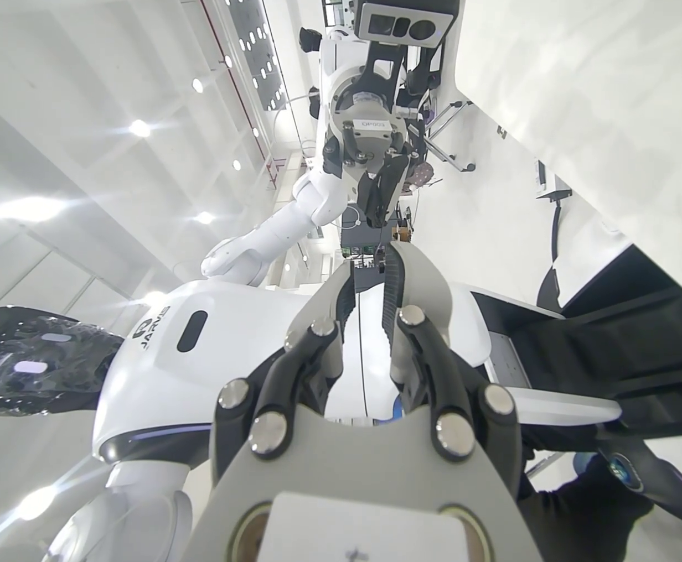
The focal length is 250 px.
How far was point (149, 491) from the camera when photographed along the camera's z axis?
15.11 inches

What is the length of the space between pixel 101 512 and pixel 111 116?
19.072 feet

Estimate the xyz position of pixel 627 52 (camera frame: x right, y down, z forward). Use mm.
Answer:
(243, -194, 166)

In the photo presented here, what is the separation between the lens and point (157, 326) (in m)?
0.42

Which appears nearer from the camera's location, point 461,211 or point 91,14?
point 461,211

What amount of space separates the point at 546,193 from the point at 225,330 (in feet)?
4.47

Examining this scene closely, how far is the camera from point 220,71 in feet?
18.37

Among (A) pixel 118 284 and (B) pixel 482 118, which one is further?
(A) pixel 118 284

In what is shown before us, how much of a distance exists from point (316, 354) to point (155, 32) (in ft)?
23.08

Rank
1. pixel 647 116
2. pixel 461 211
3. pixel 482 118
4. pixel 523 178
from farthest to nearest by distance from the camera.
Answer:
pixel 461 211 → pixel 482 118 → pixel 523 178 → pixel 647 116

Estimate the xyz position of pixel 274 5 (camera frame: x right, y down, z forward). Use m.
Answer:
(-1.359, -5.675, 4.718)

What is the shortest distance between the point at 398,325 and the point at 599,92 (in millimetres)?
318

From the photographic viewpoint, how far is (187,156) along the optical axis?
513.4 centimetres

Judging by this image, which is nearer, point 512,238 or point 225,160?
point 512,238

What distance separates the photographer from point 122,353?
416mm

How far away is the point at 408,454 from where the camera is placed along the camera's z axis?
2.24 inches

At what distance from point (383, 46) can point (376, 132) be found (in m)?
0.07

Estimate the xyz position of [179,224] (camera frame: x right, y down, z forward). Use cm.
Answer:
(-316.4, -115.7, 516.7)

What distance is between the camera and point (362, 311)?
426 mm

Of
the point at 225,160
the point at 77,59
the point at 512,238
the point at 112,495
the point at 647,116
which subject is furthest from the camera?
the point at 225,160

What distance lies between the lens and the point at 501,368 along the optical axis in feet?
1.89

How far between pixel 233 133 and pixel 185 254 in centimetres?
313.6

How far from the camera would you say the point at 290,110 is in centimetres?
618.9
